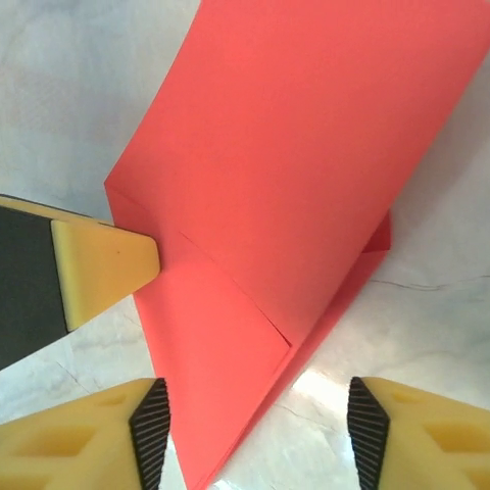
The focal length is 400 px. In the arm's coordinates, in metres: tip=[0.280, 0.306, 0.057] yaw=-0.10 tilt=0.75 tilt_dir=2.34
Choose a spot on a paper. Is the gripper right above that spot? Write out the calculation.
Paper: pixel (295, 112)
Spot straight below the gripper: (341, 352)
Offset right in the image: about -0.009 m
Offset up in the image: about 0.077 m
Image right, in the arm's axes = (cos(yaw), sin(yaw)) = (cos(-0.10), sin(-0.10)) = (0.995, -0.100)
Image up, in the arm's axes = (-sin(yaw), cos(yaw)) = (0.100, 0.995)
Move = offset right * image right + offset up * image up = -0.009 * (0.995, -0.100) + 0.077 * (0.100, 0.995) = (-0.001, 0.078) m
Target = tip + move = (0.280, 0.306) + (-0.001, 0.078) = (0.279, 0.384) m
Distance to move = sqrt((-0.001)^2 + 0.078^2) = 0.078 m
Lined up (within 0.02 m)? 0.078 >= 0.02, so no
